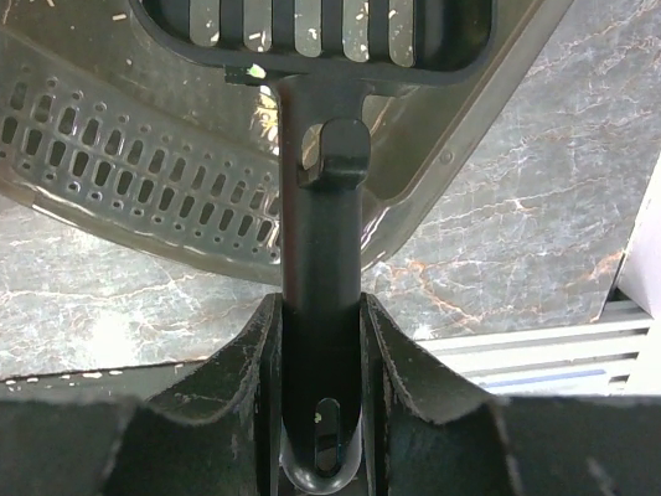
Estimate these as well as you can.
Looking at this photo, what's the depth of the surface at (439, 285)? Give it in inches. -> 15.0
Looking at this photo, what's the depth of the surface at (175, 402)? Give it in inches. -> 2.9
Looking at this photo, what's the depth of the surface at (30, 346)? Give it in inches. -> 13.6
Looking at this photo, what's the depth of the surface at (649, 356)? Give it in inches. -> 17.9
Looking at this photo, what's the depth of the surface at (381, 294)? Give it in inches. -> 14.8
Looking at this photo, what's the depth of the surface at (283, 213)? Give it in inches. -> 5.2
